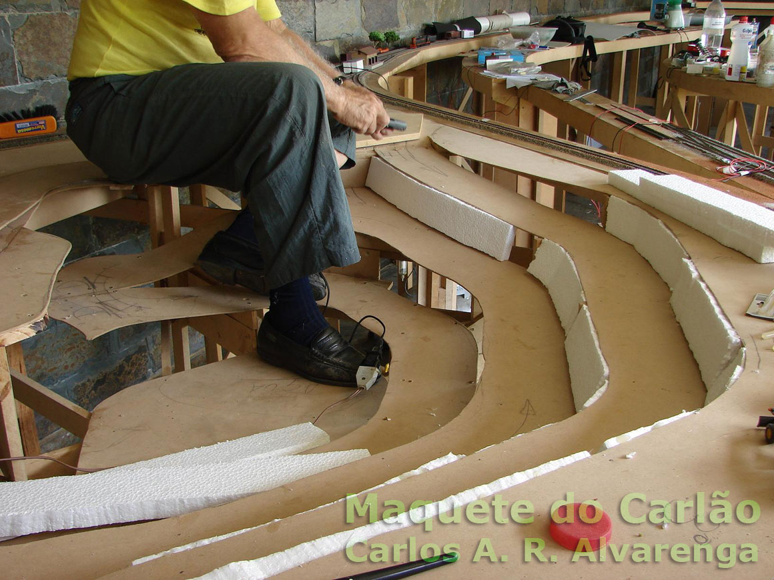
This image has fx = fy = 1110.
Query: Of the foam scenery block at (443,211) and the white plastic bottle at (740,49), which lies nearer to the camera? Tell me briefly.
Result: The foam scenery block is closer to the camera.
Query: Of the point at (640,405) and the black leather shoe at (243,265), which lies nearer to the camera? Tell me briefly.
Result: The point at (640,405) is closer to the camera.
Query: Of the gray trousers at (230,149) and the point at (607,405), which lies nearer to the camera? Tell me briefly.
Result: The point at (607,405) is closer to the camera.
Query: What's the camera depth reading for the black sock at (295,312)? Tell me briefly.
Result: 2.33m.
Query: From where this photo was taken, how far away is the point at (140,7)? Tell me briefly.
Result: The depth is 2.28m.
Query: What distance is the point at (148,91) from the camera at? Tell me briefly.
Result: Estimated at 2.24m.
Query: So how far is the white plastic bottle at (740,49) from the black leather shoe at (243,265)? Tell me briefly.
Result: My estimate is 2.25m.
